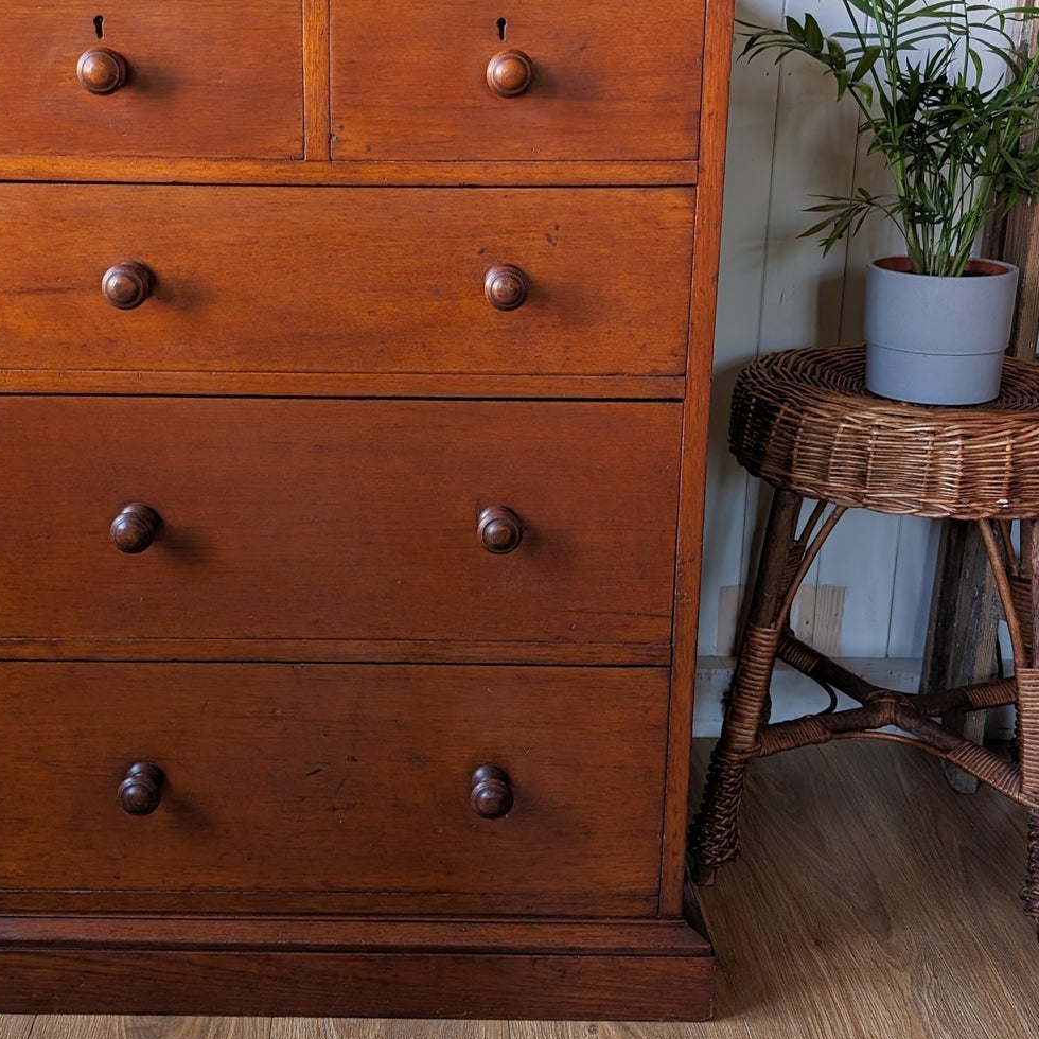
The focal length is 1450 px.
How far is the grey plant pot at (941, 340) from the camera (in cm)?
157.1
